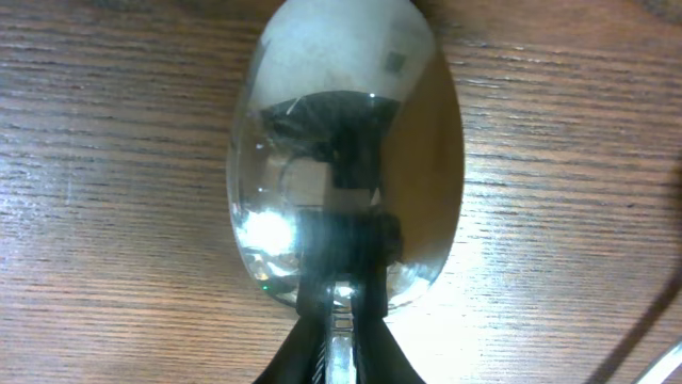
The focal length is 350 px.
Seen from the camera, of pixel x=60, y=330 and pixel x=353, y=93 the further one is pixel x=60, y=330.
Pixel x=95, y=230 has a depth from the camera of eight centimetres.
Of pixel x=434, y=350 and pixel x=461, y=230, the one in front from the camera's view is pixel x=461, y=230.
